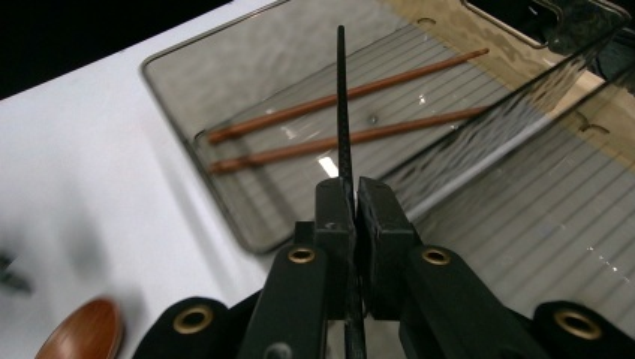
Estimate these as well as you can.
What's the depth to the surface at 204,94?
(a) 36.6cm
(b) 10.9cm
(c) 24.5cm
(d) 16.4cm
(c)
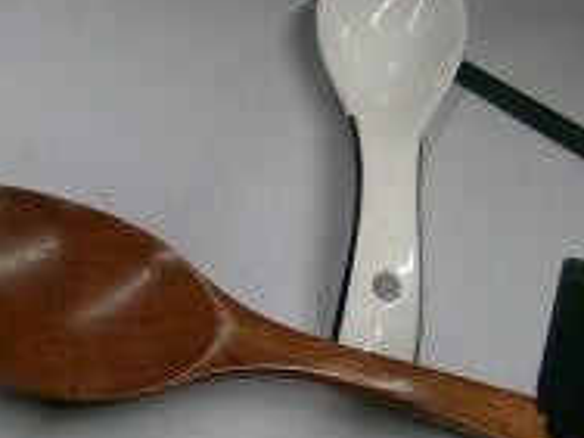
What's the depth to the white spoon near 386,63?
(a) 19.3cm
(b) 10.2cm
(a)
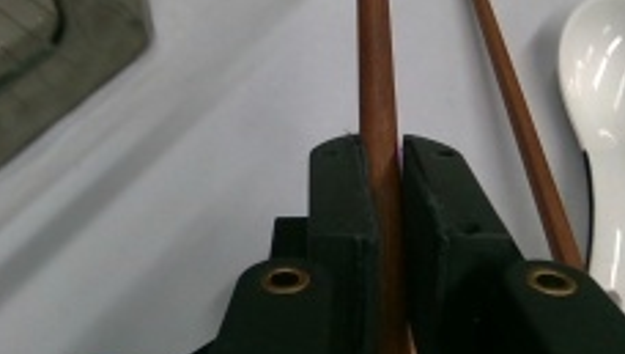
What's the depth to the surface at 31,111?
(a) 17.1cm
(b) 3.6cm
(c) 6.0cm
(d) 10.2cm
(a)
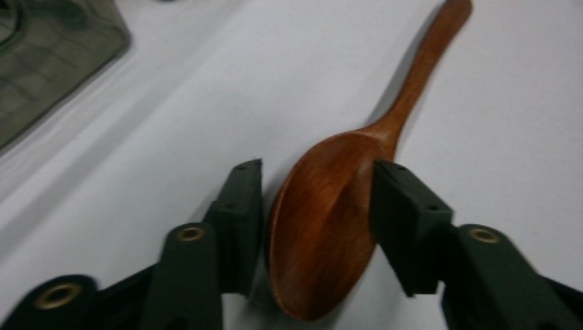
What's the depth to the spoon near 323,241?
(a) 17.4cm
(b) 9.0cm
(b)
